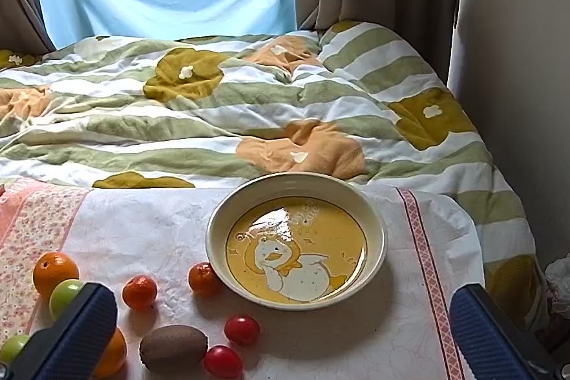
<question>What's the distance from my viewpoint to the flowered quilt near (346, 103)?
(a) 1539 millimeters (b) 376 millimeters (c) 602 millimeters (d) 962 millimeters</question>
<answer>(d) 962 millimeters</answer>
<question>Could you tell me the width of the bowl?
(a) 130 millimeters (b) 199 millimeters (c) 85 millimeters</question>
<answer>(b) 199 millimeters</answer>
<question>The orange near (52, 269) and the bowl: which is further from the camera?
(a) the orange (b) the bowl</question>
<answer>(b) the bowl</answer>
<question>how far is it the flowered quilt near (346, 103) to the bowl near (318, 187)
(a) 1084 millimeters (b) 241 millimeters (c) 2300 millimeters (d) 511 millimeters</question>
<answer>(d) 511 millimeters</answer>
